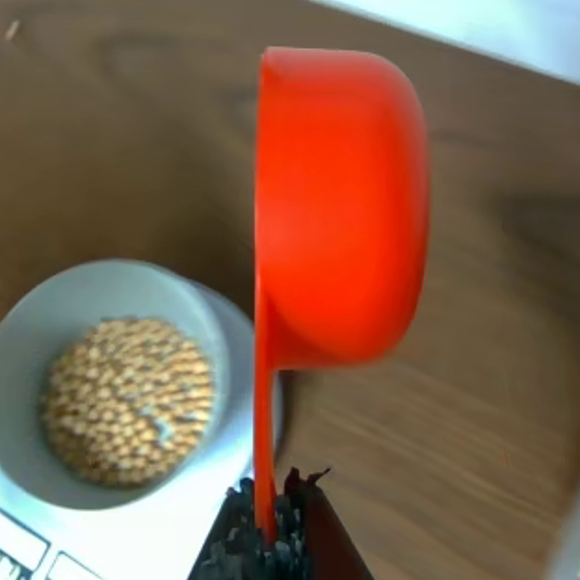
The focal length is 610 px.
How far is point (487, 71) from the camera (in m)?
0.405
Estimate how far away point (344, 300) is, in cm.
10.1
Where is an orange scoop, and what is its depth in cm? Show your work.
Position in the image: (341, 131)
Edges: (254, 294), (418, 295)
Apparent size = √((418 − 254)² + (295 − 294)²) = 164 px
Real size ≈ 2.9 cm
Depth = focal length × real size / apparent size = 610 × 2.9 / 164 = 10.8 cm
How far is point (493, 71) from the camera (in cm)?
40.4
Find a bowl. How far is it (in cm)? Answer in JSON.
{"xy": [108, 289], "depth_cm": 30.8}
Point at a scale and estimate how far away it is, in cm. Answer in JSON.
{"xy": [54, 579], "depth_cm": 31.5}
